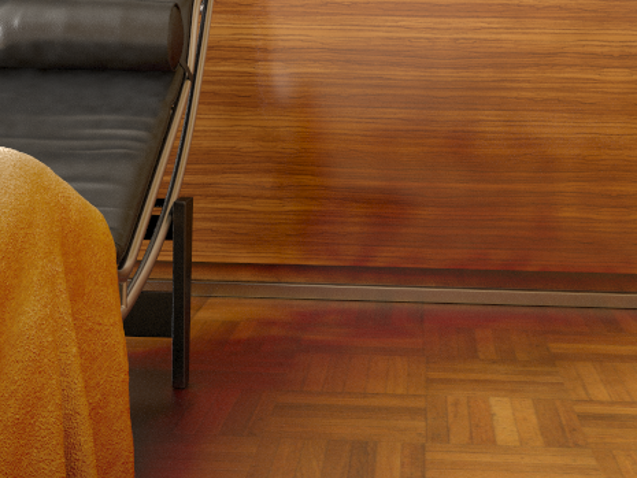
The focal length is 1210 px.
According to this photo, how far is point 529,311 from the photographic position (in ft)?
9.58

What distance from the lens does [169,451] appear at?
6.39 feet

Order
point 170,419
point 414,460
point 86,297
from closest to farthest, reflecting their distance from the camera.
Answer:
1. point 86,297
2. point 414,460
3. point 170,419

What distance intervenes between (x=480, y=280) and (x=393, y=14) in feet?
2.23

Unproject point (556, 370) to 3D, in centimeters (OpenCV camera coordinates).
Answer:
(46, 25, 242)

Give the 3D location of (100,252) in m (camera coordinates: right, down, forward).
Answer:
(-0.28, 0.02, 1.61)

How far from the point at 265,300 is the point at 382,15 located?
29.4 inches

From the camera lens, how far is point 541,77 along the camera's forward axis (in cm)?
288

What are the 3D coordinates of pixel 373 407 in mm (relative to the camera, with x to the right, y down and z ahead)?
(96, 286, 2174)

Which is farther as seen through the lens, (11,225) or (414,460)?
(414,460)

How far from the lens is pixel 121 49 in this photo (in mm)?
2187

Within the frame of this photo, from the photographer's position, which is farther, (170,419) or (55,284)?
(170,419)

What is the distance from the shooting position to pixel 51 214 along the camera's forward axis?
1.40 metres

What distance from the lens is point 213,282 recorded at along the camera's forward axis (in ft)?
9.96

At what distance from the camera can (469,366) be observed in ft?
8.01

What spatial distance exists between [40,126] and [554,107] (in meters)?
1.29

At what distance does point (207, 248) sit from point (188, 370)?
29.3 inches

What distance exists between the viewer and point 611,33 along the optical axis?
285 centimetres

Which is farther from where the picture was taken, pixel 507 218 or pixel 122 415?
pixel 507 218

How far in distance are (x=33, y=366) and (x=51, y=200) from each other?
0.66ft

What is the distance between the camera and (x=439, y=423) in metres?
2.09

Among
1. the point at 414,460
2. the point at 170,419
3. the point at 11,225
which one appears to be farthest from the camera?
the point at 170,419

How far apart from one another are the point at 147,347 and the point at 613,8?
133cm
